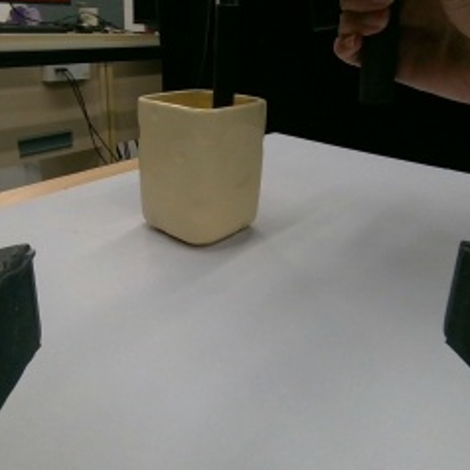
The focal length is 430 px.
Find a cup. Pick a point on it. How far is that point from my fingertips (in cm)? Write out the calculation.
Where the fingertips would meet: pixel (235, 257), depth ≈ 11.2 cm
Cup: pixel (202, 164), depth ≈ 31.0 cm
Forward = object depth − fingertip depth = 31.0 − 11.2 = 19.8 cm
Right of the fingertips ≈ -0.5 cm
Down from the fingertips ≈ -5.5 cm
Straight-line distance = √(forward² + right² + down²) = √(19.8² + (-0.5)² + (-5.5)²) = 20.6 cm
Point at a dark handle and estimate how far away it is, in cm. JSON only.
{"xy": [224, 50], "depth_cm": 31.7}
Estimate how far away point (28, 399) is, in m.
0.203
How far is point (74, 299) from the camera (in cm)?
27.9
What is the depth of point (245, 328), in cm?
25.6
